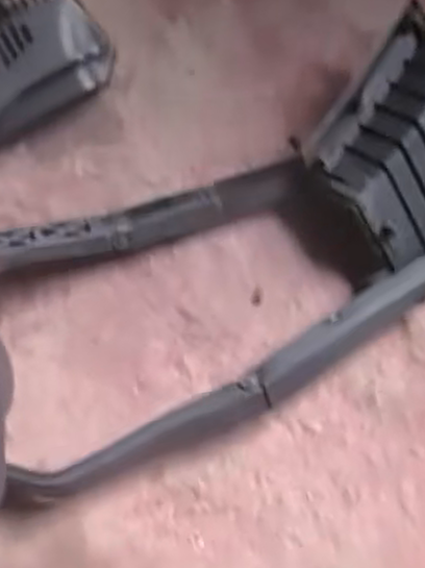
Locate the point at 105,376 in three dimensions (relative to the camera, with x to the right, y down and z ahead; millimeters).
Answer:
(-85, 73, 627)

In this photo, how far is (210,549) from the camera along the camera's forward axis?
1.934 ft

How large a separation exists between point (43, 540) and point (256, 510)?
16.2cm

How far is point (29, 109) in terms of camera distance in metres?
0.676

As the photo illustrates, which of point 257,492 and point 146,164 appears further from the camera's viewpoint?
point 146,164

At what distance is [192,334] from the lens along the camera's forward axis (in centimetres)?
64.1

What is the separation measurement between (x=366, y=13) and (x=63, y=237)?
0.339 m

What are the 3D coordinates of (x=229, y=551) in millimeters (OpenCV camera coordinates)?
(12, 199, 590)

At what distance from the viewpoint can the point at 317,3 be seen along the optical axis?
0.743 metres

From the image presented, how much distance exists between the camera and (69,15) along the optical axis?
0.668m

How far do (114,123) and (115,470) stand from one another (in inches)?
11.46

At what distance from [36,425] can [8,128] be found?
0.839ft

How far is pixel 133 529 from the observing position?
1.932 ft

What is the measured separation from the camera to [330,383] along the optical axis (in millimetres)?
635

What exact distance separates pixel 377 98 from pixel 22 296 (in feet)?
1.074

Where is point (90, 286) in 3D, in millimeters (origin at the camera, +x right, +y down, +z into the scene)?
(-101, 2, 652)

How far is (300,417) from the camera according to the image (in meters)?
0.625

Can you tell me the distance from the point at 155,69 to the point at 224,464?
0.338 m

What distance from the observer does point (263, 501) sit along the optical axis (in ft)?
1.984
